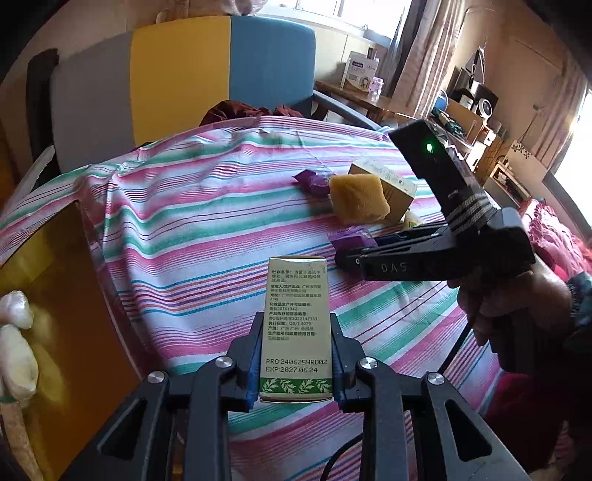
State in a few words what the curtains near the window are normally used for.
Blocking light and giving privacy
At what distance from the camera does the green-and-white carton at <297, 326> appear?
Approx. 0.096 m
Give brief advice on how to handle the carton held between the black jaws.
Grip it gently to avoid crushing it
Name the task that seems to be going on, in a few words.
Picking up a small carton with a gripper
